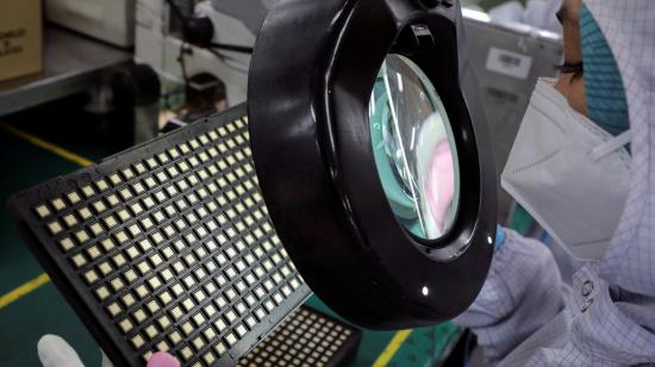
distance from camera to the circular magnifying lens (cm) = 65.5
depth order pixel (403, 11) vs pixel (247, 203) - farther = pixel (247, 203)
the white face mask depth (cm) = 68.8
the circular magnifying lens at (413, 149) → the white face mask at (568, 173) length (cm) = 13.0
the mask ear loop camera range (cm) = 63.6
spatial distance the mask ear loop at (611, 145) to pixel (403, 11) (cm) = 18.9
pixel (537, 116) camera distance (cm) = 70.2
